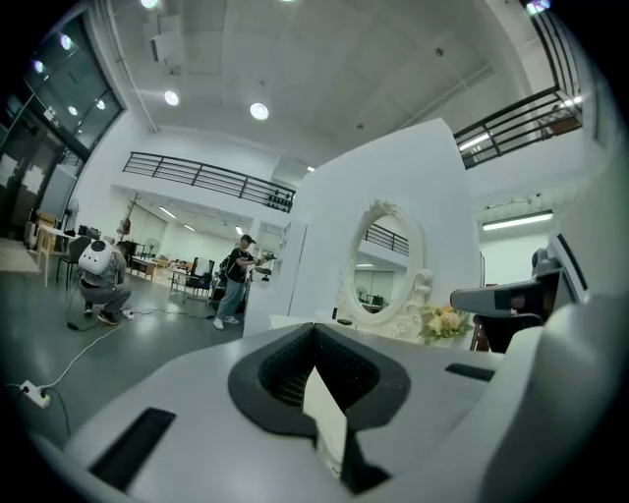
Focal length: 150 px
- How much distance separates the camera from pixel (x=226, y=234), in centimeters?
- Approximately 470.4 centimeters
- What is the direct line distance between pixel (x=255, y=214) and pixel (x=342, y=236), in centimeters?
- Approximately 316.6 centimeters
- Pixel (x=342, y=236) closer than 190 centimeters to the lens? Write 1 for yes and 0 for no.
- 1
